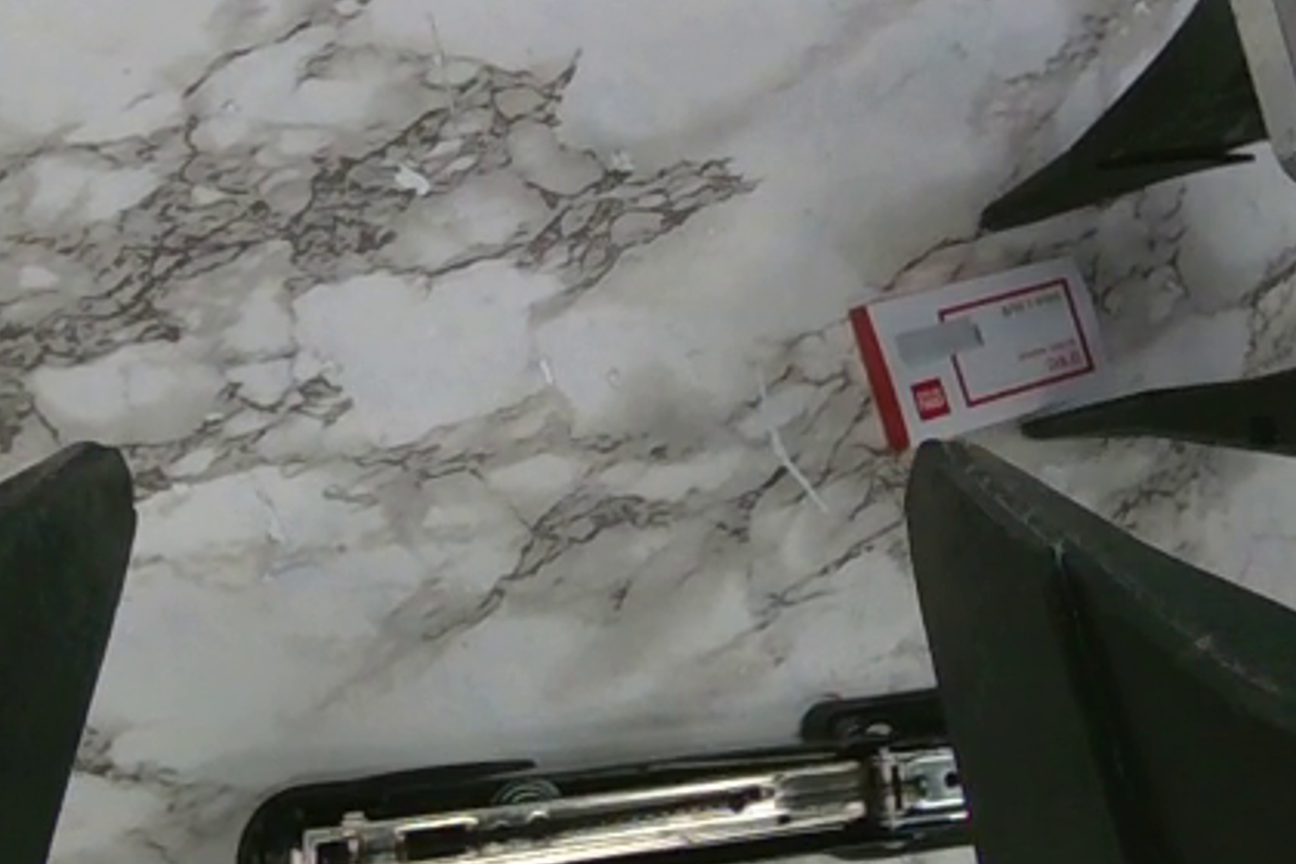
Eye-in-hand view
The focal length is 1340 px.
Exceeds 7 centimetres in width: the white-and-red packet?
No
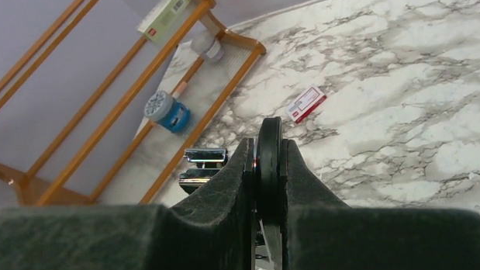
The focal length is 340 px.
Exceeds 2 centimetres in width: the blue-capped jar?
Yes
